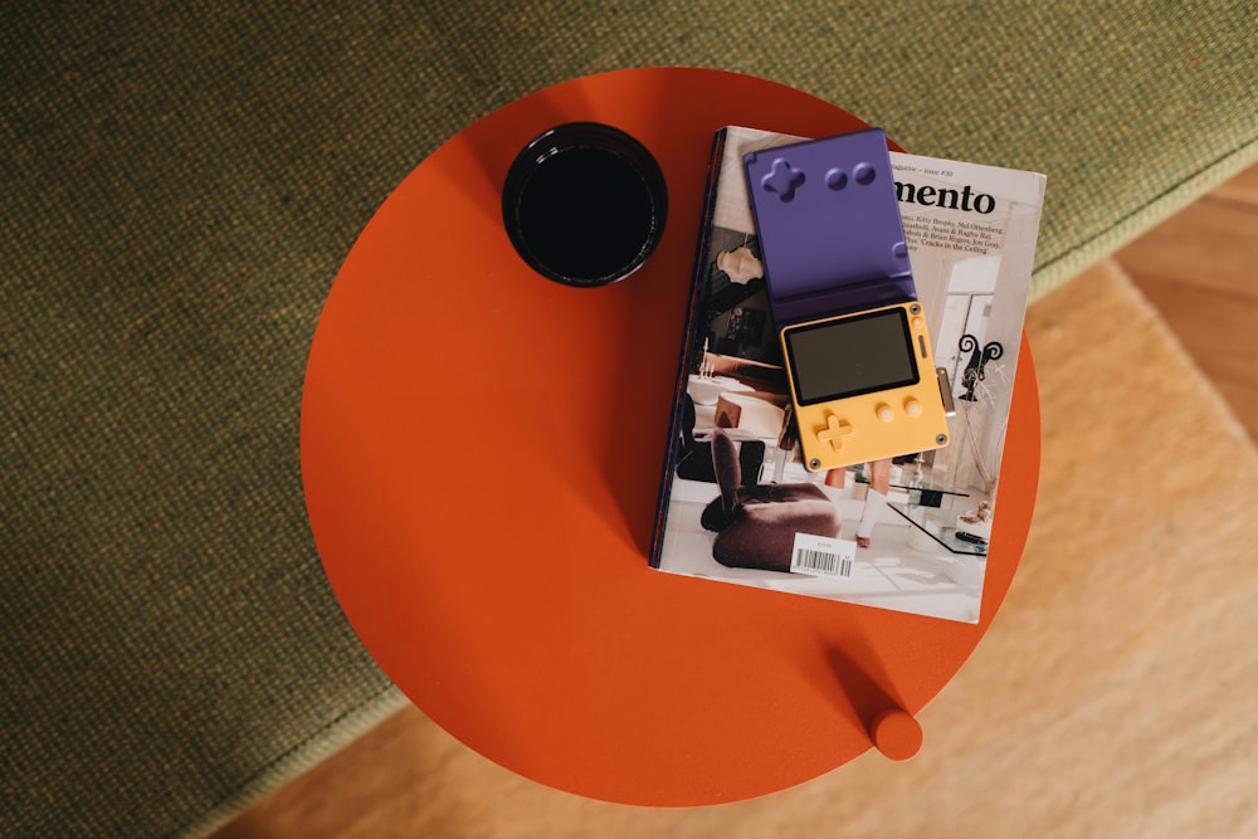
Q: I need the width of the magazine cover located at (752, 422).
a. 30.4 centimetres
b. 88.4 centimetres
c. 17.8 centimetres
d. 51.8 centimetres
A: c
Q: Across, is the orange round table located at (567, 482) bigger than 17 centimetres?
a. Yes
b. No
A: a
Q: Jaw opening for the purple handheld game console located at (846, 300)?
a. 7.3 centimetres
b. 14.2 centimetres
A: a
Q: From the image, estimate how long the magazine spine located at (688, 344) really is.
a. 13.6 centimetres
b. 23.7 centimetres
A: b
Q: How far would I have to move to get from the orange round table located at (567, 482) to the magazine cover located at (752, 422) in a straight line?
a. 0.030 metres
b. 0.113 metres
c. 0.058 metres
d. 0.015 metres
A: b
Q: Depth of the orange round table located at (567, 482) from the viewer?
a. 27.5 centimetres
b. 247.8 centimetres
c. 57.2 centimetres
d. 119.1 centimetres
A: c
